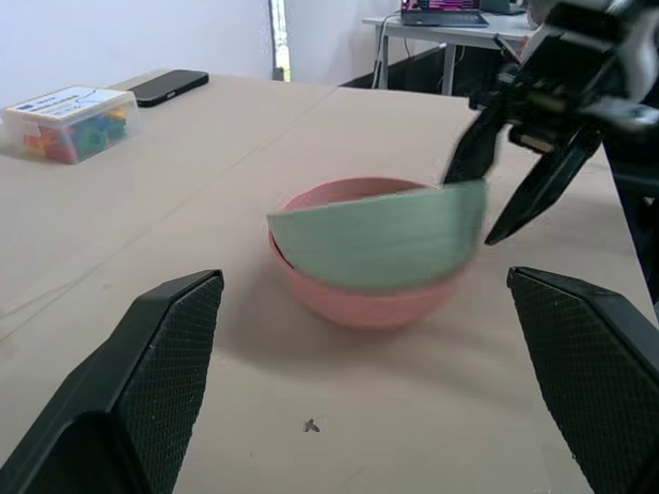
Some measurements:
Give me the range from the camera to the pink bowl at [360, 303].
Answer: 0.238 meters
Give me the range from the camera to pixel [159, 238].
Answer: 0.373 meters
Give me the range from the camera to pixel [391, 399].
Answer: 0.232 meters
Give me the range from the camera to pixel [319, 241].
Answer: 0.225 meters
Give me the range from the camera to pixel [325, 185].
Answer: 0.326 meters
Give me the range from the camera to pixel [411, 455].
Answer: 0.207 meters
